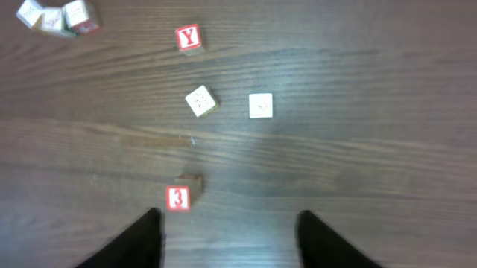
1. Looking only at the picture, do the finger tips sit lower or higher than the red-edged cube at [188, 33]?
In the picture, the finger tips appear lower than the red-edged cube at [188, 33].
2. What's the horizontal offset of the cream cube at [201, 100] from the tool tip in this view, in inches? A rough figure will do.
From here, 2 inches left.
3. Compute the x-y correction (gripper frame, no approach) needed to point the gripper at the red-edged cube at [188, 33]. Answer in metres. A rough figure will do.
You'd move 0.06 metres left and 0.06 metres up.
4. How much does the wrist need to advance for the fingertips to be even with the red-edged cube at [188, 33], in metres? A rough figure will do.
The red-edged cube at [188, 33]: 0.27 metres.
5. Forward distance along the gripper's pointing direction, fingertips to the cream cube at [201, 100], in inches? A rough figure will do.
That'd be 9 inches.
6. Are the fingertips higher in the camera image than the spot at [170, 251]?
Yes.
